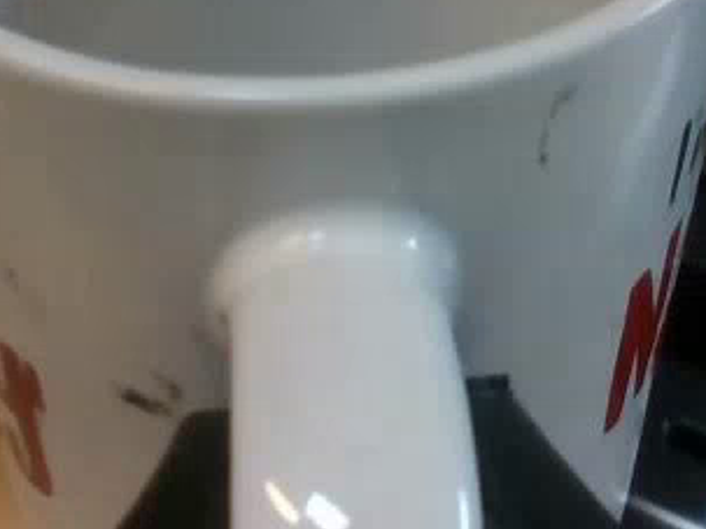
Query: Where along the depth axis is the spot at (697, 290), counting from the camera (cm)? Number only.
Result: 23.1
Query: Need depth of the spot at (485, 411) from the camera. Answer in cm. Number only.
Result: 10.2
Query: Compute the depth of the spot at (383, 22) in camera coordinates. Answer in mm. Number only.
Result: 187
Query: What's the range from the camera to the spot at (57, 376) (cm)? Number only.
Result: 13.5
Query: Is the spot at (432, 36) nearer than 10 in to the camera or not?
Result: Yes
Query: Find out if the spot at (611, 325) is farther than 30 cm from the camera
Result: No
